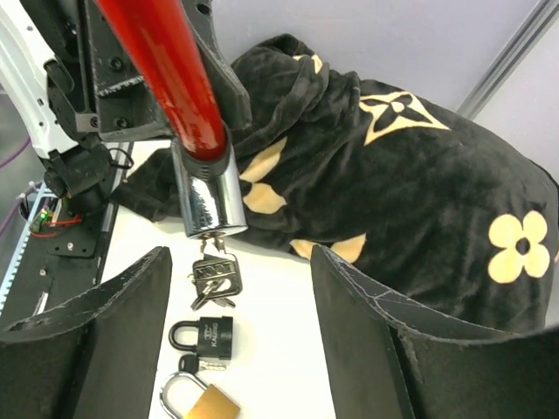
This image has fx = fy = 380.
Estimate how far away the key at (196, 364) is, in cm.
52.5
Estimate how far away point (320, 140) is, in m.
0.522
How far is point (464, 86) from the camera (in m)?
0.809
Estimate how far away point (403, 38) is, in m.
0.722
